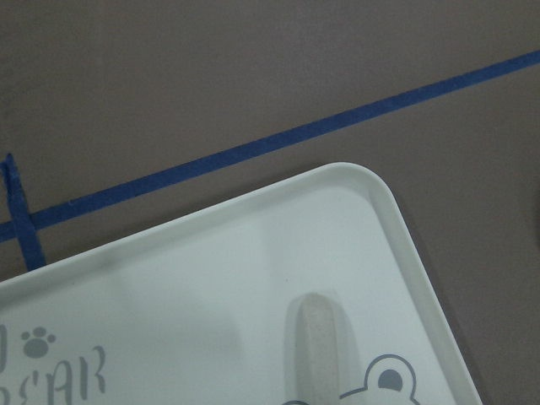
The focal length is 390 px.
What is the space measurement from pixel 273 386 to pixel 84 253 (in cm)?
12.5

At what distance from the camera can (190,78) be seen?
241mm

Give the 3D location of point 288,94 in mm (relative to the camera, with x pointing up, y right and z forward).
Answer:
(71, 12, 250)

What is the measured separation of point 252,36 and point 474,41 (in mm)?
161

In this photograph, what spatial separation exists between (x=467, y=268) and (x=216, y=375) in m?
0.168

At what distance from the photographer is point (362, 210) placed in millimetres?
244

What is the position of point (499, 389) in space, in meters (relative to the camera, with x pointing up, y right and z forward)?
(-0.114, 0.142, 0.242)

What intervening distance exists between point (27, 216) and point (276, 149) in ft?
0.475

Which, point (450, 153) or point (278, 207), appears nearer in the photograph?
point (278, 207)

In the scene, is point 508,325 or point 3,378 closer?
point 3,378

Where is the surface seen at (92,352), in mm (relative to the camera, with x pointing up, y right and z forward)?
(-77, -93, 205)

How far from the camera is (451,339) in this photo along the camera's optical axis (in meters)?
0.231

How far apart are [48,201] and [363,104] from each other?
198mm

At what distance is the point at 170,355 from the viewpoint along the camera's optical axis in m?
0.211

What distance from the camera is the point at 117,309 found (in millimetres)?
211

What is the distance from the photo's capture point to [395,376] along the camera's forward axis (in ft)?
0.756

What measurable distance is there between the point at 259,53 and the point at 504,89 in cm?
17.6

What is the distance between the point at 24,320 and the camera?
202mm

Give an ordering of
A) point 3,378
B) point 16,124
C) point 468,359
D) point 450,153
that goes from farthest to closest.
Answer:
point 450,153 > point 468,359 > point 16,124 > point 3,378

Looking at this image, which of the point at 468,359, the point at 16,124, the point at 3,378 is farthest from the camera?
the point at 468,359

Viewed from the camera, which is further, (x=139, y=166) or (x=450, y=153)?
(x=450, y=153)

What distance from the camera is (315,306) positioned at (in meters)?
0.229

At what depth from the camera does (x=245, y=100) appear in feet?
0.802
